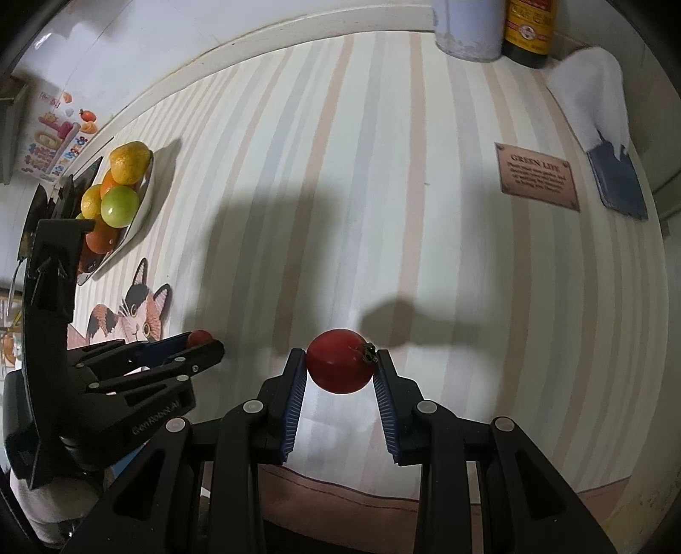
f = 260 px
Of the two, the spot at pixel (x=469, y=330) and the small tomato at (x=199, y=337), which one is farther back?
the small tomato at (x=199, y=337)

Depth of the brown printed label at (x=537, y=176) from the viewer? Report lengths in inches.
5.8 in

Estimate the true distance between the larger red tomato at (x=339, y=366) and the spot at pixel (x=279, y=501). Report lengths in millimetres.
164 mm

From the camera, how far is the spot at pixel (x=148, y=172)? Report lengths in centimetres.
23.9 cm

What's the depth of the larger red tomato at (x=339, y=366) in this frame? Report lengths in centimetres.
11.0 cm

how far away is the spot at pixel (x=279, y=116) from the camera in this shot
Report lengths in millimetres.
220 mm

